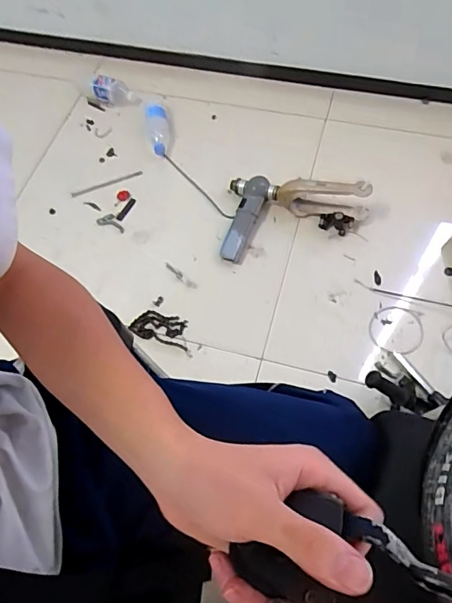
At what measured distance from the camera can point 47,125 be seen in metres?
1.496

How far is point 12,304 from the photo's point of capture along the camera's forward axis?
0.383 metres

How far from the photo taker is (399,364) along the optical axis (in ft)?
3.511

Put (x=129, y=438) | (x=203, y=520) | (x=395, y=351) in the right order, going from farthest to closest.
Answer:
(x=395, y=351) → (x=129, y=438) → (x=203, y=520)

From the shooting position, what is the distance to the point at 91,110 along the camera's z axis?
1499 mm

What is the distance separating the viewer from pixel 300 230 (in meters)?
1.277

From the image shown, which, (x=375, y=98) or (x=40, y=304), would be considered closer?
(x=40, y=304)

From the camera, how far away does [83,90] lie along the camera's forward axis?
152.1cm

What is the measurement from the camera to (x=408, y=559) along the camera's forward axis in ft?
0.709

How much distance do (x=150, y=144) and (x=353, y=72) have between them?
26.53 inches

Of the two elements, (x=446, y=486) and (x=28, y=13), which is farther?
(x=28, y=13)

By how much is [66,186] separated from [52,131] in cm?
24.1

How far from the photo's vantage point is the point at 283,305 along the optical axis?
1.178m

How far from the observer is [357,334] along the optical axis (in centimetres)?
112.3

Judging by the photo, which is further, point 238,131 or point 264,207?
point 238,131

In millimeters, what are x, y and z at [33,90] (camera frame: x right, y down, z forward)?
(-612, -673, 1519)

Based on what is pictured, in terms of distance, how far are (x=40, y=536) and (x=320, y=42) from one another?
144.2cm

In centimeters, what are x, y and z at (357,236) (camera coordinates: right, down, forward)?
(33.9, -16.9, 123.3)

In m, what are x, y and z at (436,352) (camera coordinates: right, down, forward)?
(0.499, 0.121, 1.129)

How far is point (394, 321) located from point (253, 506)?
3.165 feet

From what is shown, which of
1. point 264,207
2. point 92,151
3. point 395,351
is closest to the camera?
point 395,351

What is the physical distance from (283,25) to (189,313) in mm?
874

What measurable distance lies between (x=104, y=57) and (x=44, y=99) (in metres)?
0.260
